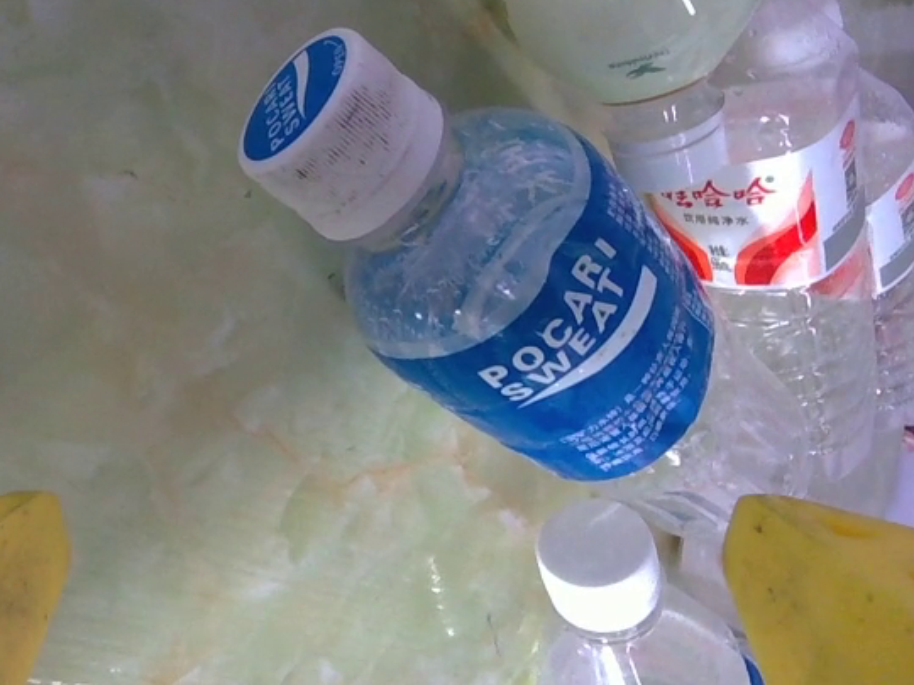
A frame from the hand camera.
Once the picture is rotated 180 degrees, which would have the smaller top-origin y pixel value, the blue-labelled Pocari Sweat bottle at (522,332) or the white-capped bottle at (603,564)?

the white-capped bottle

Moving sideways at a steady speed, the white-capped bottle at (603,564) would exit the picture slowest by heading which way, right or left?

left

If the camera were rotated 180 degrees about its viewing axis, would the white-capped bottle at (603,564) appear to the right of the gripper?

no

